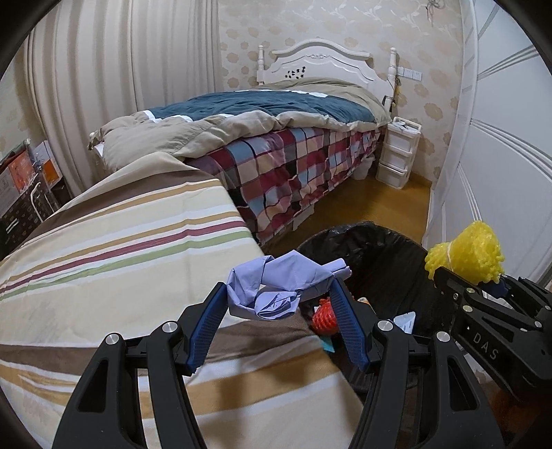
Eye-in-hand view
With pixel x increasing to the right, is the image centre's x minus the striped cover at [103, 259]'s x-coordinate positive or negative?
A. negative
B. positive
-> B.
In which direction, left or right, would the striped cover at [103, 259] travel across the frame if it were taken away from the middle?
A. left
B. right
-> A.
